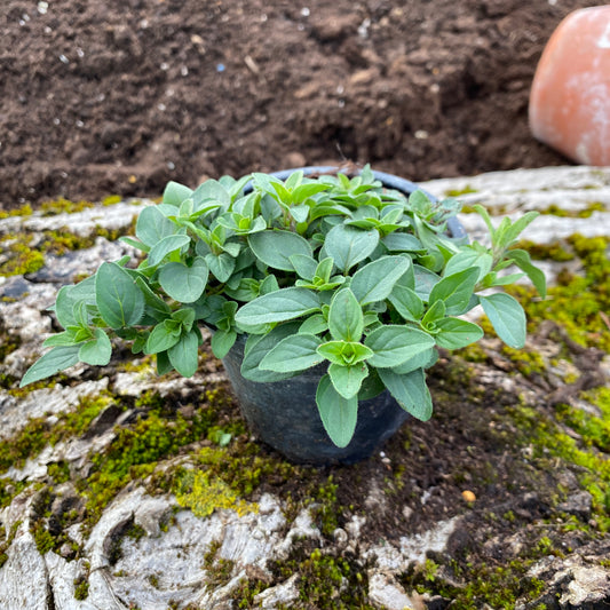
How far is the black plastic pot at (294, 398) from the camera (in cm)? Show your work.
Opposite edges: (417, 187), (238, 404)
Actual size: about 12.9 cm
Size in the image = sqrt((417 - 238)^2 + (404 - 187)^2) = 281 px
Focal length: about 530 px
Depth = focal length * actual size / size in the image = 530 * 12.9 / 281 = 24.3 cm
